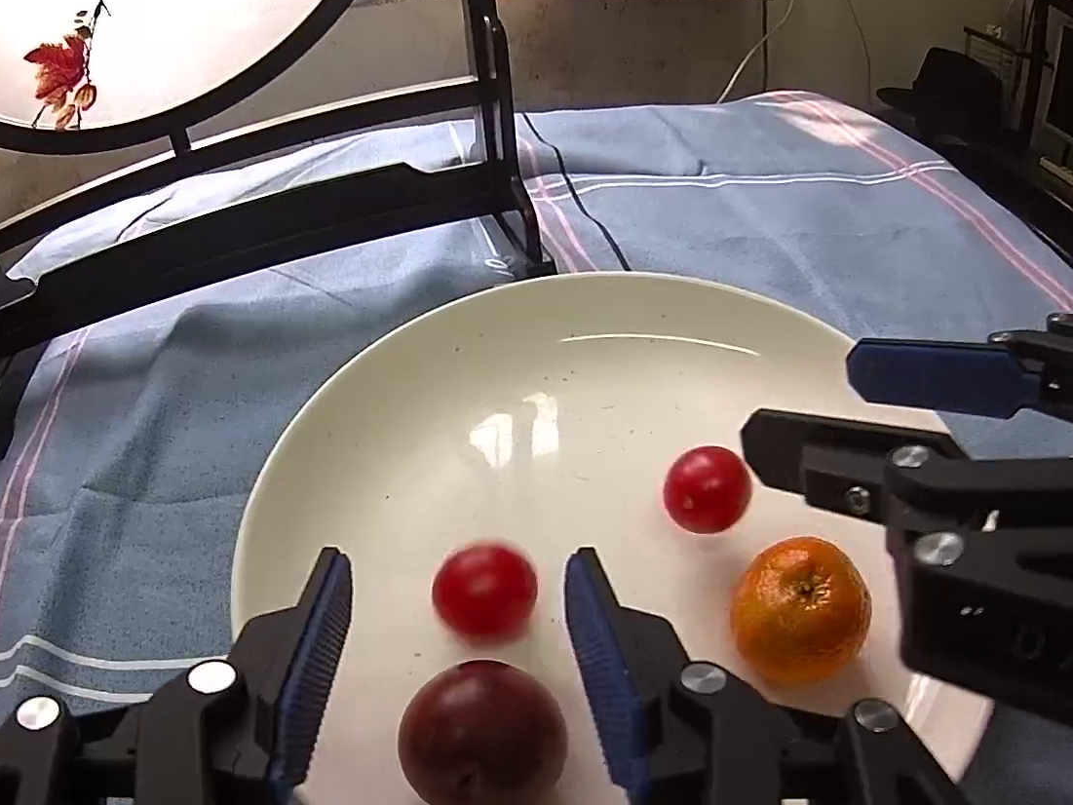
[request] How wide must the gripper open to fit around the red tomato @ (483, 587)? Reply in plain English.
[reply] The red tomato @ (483, 587) is approximately 0.031m in width.
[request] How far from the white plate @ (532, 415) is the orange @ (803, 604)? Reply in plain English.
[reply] From the orange @ (803, 604) to the white plate @ (532, 415) it is 0.134m.
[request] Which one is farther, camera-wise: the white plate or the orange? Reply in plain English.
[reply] In terms of distance to the camera, between the white plate and the orange the larger belongs to the white plate.
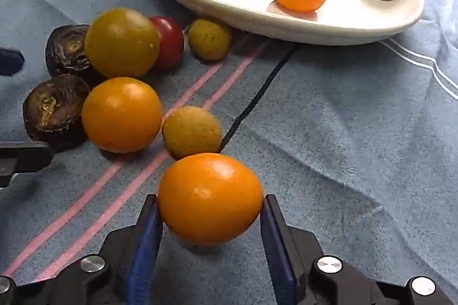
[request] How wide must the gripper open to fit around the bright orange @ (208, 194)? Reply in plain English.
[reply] The bright orange @ (208, 194) is approximately 0.036m in width.
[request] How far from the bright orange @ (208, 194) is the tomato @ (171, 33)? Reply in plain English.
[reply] From the tomato @ (171, 33) to the bright orange @ (208, 194) it is 0.109m.
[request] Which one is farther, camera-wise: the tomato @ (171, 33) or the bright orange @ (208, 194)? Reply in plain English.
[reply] In terms of distance to the camera, between the tomato @ (171, 33) and the bright orange @ (208, 194) the larger belongs to the tomato.
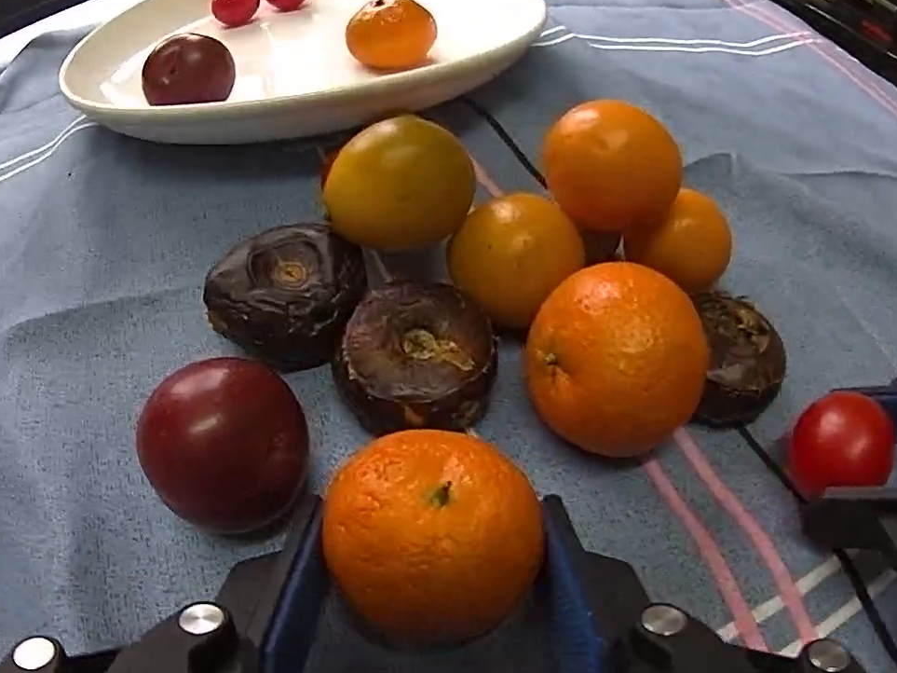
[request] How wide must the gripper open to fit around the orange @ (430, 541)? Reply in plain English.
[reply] The orange @ (430, 541) is approximately 0.041m in width.
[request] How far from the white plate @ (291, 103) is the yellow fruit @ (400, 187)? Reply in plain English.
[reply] From the yellow fruit @ (400, 187) to the white plate @ (291, 103) it is 0.068m.
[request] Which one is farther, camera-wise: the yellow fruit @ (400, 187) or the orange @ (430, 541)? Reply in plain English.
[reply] In terms of distance to the camera, between the yellow fruit @ (400, 187) and the orange @ (430, 541) the larger belongs to the yellow fruit.
